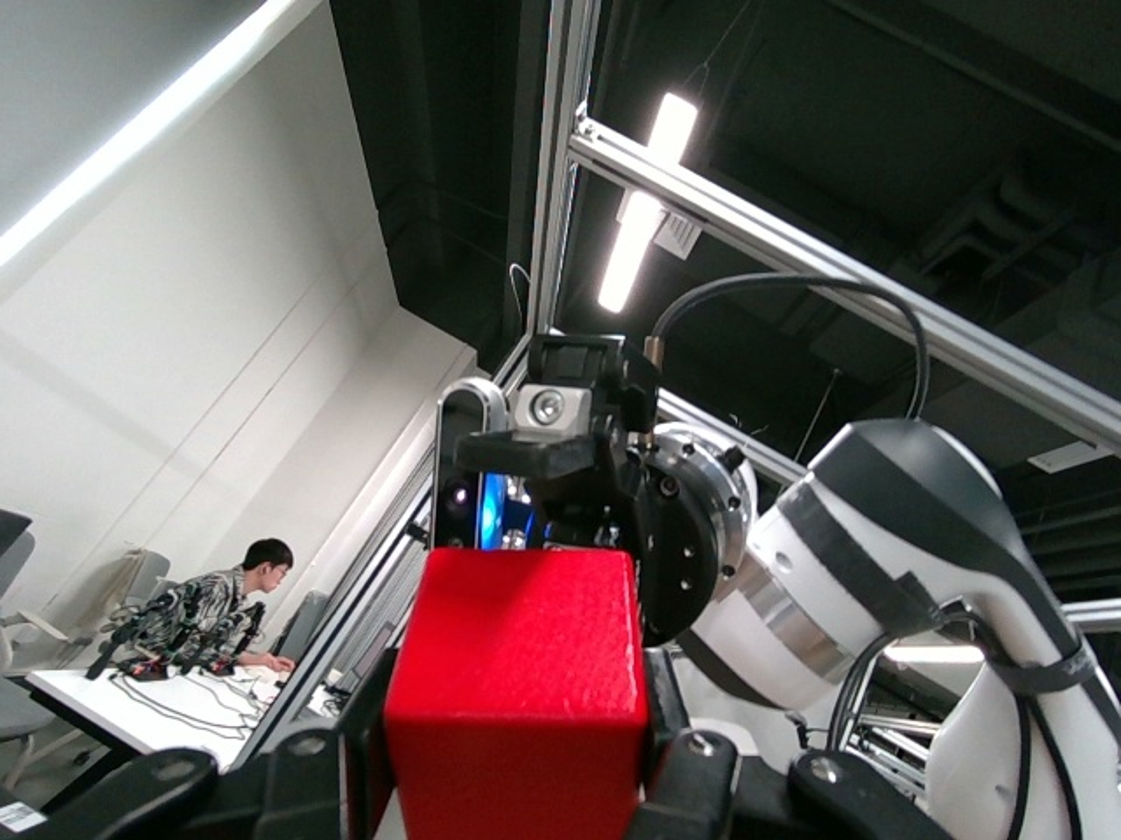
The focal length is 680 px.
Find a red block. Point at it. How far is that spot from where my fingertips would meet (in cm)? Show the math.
Where the fingertips would meet: at (523, 683), depth: about 16.4 cm
Red block: at (515, 704), depth: about 11.6 cm
Ahead = object depth - fingertip depth = 11.6 - 16.4 = -4.8 cm
Right of the fingertips: about 0.2 cm
Down from the fingertips: about -1.5 cm
Straight-line distance = sqrt(ahead^2 + right^2 + down^2) = sqrt((-4.8)^2 + 0.2^2 + (-1.5)^2) = 5.0 cm
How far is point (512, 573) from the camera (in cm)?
14.7
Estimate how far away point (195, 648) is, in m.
2.417
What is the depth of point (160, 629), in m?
2.158
